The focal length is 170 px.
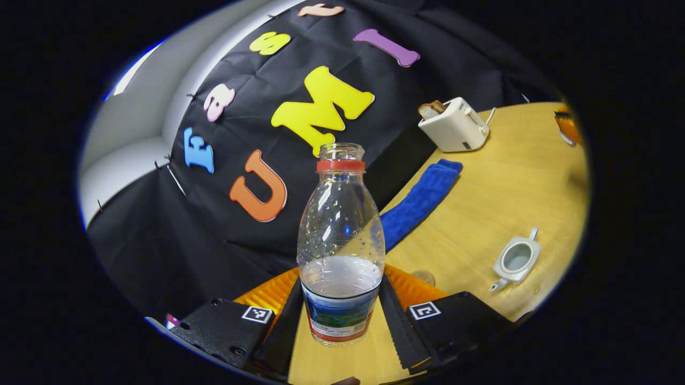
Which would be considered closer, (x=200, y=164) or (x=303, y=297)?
(x=303, y=297)

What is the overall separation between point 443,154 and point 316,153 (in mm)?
475

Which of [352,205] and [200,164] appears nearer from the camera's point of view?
[352,205]

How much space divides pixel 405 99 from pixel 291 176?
1.809 feet

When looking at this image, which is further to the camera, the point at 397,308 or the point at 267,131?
the point at 267,131

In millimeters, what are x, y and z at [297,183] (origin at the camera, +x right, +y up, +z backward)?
(-168, 56, -638)

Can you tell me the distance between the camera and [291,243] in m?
0.718

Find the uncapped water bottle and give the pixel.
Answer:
[341,251]

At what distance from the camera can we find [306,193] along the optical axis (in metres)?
0.643

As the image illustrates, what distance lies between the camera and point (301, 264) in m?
0.102

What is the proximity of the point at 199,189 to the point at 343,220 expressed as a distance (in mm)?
1007

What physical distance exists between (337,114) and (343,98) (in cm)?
7.3

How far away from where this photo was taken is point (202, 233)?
0.651 metres

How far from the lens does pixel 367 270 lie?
0.316ft

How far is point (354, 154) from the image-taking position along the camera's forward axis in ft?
0.327

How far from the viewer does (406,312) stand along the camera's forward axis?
0.068m

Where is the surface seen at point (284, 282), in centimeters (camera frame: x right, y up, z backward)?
(-4.2, -7.3, -10.8)

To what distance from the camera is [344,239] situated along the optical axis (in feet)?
0.310
